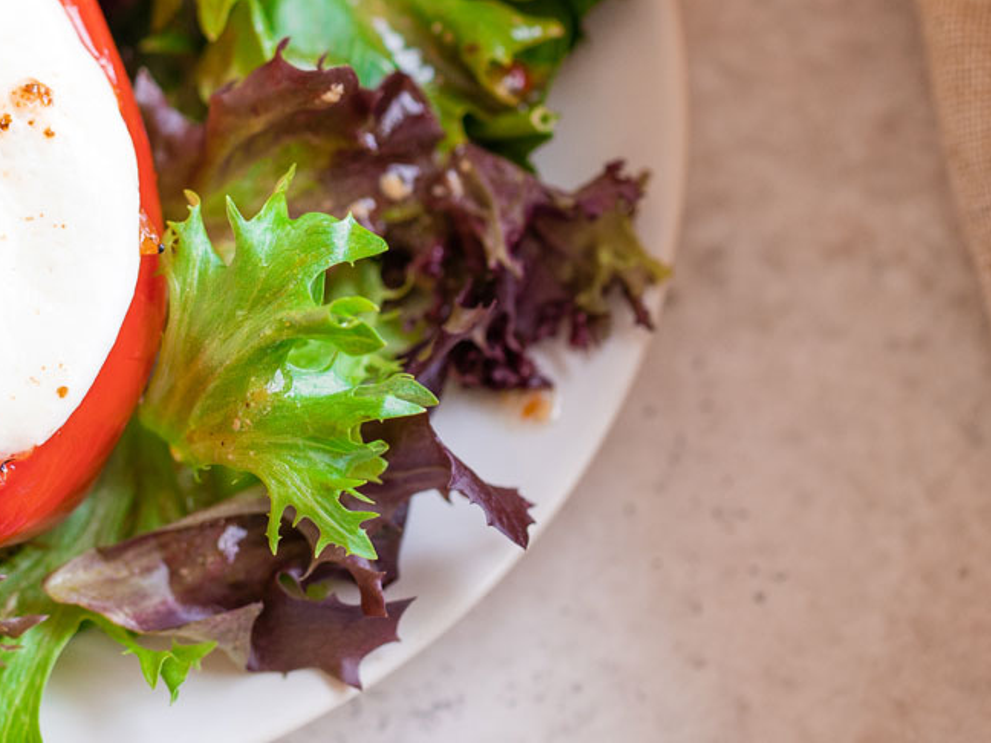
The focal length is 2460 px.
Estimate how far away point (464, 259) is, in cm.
30.7
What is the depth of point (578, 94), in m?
0.327
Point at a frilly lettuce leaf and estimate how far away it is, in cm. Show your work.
Location: (428, 216)
Edge pixels: (146, 80), (644, 321)
Size in pixels = √((644 - 146)² + (321 - 80)²) = 553 px
Physical size ≈ 6.9 cm
Distance = focal length · physical size / size in pixels = 2460 · 6.9 / 553 = 30.7 cm
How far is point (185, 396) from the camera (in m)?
0.285
